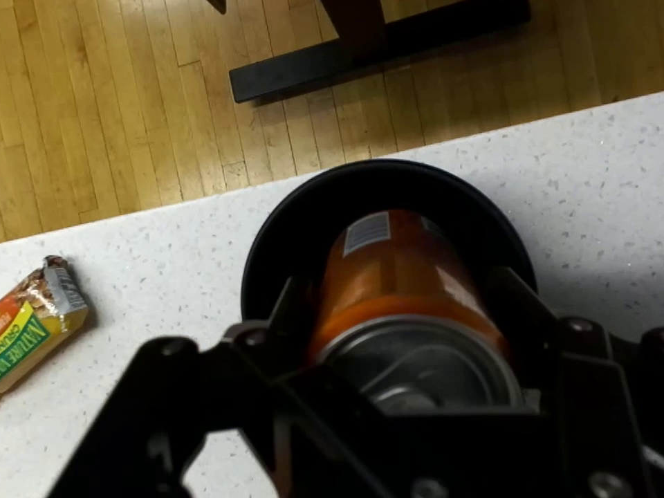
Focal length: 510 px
pixel 429,250 observed depth: 0.163 meters.
pixel 50,343 observed depth: 0.293 meters.
pixel 414,111 observed depth: 1.187 meters.
pixel 425,283 observed depth: 0.136 meters.
pixel 288,201 observed depth: 0.220 meters.
pixel 111,356 observed depth: 0.305 meters.
